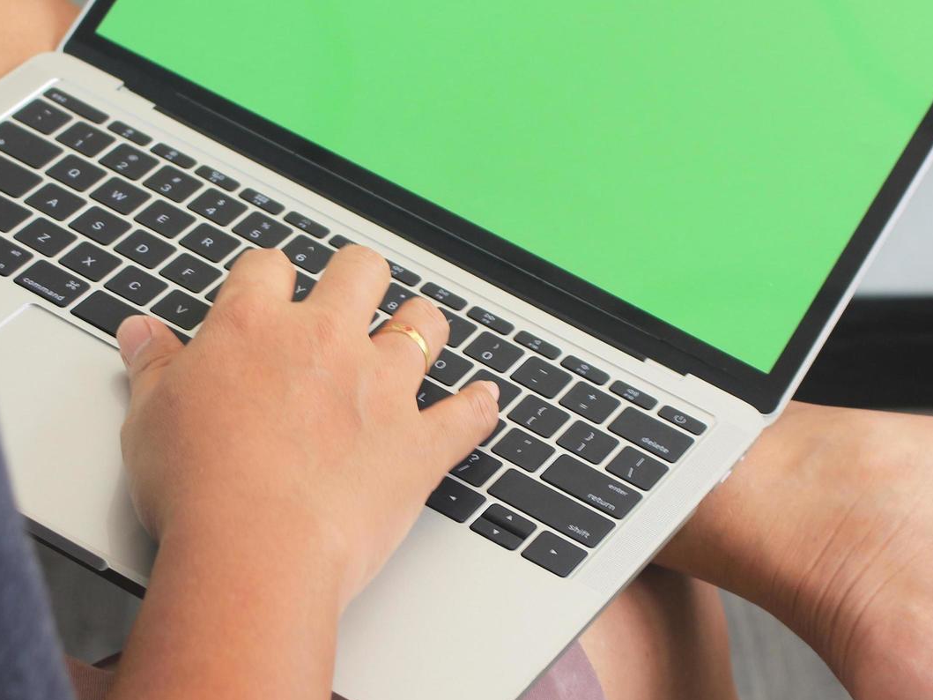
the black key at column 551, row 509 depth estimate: 0.62 metres.
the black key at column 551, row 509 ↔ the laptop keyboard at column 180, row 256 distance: 0.16 metres.
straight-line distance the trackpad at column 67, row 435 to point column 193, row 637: 0.14 metres.
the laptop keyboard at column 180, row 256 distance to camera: 0.67 metres.
